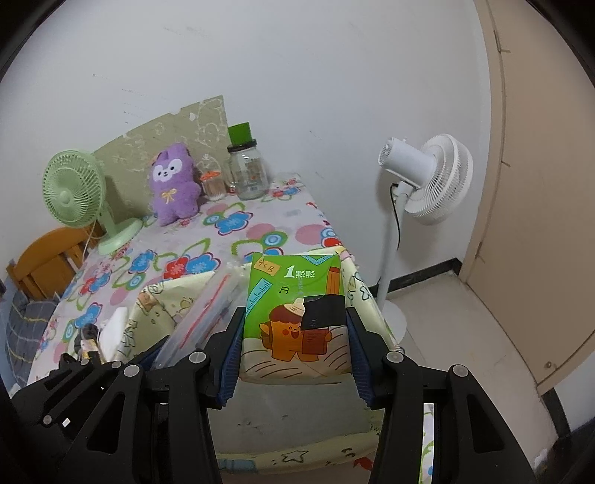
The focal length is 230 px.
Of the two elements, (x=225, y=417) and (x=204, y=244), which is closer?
(x=225, y=417)

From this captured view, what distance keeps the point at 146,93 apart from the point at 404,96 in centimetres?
79.1

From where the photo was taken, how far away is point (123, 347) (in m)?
0.132

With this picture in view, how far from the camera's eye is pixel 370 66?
49.1 centimetres

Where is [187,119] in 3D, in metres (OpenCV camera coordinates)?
(-0.302, -0.379, 0.506)

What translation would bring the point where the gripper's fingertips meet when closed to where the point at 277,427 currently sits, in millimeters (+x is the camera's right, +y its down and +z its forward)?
(-16, 109, 25)

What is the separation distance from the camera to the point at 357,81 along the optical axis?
520 millimetres

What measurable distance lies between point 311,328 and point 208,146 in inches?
24.93

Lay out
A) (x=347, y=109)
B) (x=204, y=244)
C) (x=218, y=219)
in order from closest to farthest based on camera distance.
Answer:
1. (x=204, y=244)
2. (x=218, y=219)
3. (x=347, y=109)

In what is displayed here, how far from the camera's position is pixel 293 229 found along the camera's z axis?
407mm

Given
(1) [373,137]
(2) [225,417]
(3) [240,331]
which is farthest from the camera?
(1) [373,137]

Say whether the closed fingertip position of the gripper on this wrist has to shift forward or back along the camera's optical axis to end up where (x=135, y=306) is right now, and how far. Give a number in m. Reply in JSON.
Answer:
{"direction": "forward", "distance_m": 0.036}

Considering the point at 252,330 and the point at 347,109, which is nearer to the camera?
the point at 252,330

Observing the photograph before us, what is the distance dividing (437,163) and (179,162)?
0.692 m

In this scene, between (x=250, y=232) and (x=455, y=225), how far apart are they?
1.013m

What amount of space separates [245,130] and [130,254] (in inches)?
15.60

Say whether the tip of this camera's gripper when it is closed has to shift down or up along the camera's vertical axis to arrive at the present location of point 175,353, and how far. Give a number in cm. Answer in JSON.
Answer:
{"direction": "down", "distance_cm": 2.0}

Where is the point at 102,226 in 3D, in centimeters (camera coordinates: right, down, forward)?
(-69.7, -10.5, 60.5)

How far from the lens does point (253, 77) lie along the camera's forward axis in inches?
18.81

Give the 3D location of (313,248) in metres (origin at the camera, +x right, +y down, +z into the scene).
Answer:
(0.028, -0.011, 0.356)

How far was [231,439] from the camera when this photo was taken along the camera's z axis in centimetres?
14.8

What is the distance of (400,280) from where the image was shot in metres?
1.094

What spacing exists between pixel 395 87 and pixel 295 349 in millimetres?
793

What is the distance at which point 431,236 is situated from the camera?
0.943 metres

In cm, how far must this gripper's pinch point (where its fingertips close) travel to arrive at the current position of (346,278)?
5.9

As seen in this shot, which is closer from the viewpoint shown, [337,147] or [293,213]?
[293,213]

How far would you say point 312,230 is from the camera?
39.5cm
